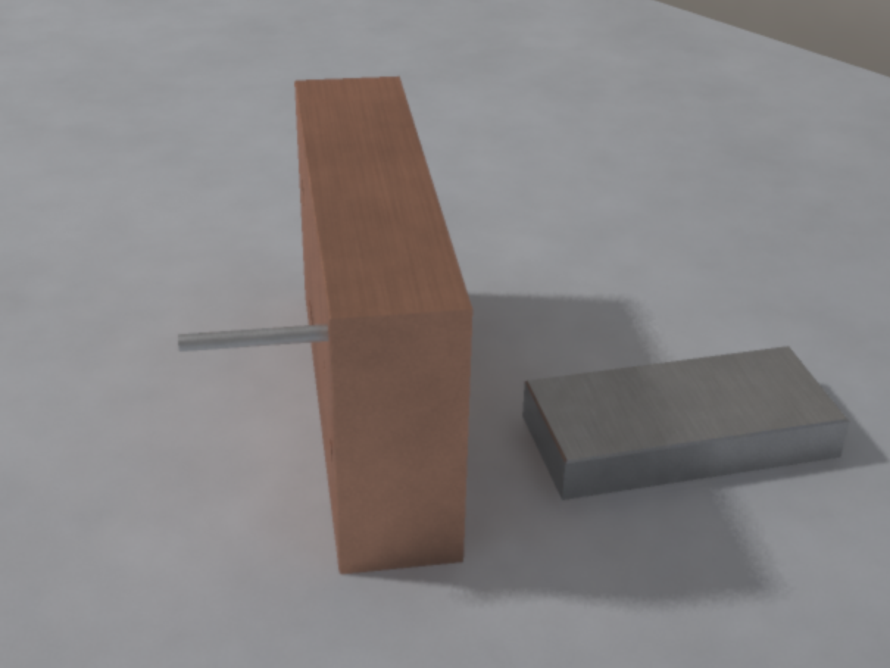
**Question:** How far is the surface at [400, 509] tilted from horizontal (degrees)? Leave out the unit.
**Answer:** 90

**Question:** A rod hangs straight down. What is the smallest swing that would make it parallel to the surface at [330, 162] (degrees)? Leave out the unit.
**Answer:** 90

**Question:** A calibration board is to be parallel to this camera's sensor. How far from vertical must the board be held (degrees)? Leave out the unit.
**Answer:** 34

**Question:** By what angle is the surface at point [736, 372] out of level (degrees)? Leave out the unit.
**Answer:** 0

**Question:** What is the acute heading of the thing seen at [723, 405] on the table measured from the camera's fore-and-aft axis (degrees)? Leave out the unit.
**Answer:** 76

